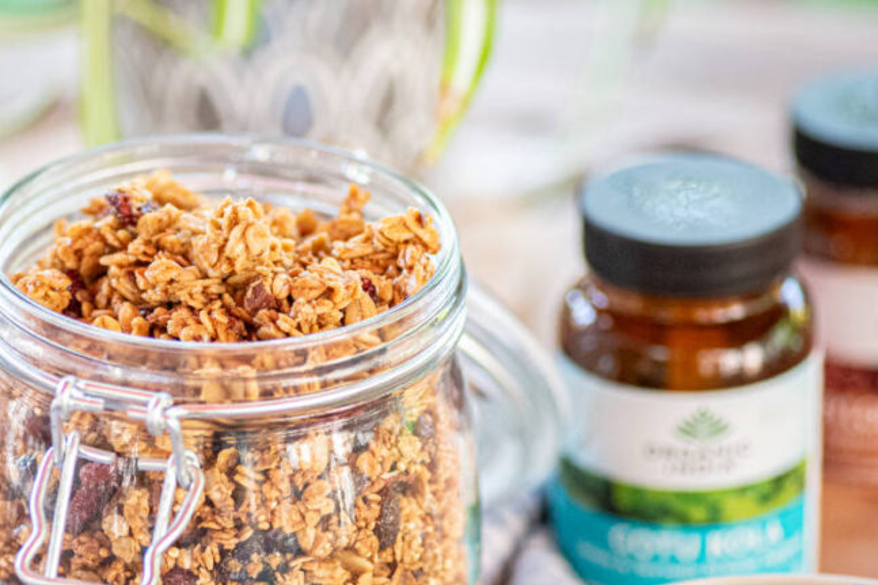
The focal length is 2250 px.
<question>the metal clasp at 67,466 further from lens than the jar lid at 690,224
(Y/N)</question>
<answer>N</answer>
<question>distance from camera to the glass jar at 223,542 (cm)?</question>
<answer>44.2</answer>
<question>I want to know how far the amber glass bottle at 687,380 is from the camera. [cm]</question>
<answer>51.8</answer>
<question>If you stretched a string from the jar lid at 690,224 straight to the metal clasp at 67,466, how long would it be (cm)?</question>
<answer>16.6</answer>
<question>what's the real distance the amber glass bottle at 687,380 to the point at 125,416
[cm]</question>
<answer>14.9</answer>
<question>The point at 125,416 is it farther from camera than the point at 823,113? (Y/N)</question>
<answer>N</answer>
<question>Say the depth of the point at 703,289. [cm]</question>
<answer>50.9</answer>
<question>How far does the point at 392,3 lie from the point of view of this shot (cm)?</question>
<answer>56.9</answer>
